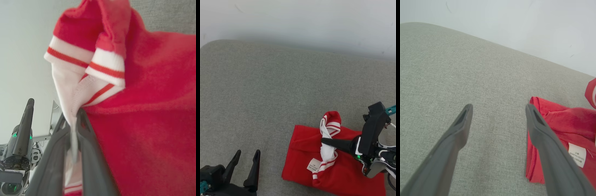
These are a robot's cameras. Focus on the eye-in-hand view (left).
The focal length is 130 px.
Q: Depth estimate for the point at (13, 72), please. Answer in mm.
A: 565 millimeters
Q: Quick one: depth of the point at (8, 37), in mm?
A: 504 millimeters
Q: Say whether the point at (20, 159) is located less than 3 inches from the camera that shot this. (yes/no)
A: No
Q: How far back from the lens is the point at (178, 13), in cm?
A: 12.6 centimeters
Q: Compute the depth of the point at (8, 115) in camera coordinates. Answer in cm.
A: 62.8 centimeters
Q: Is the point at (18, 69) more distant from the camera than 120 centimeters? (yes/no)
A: No
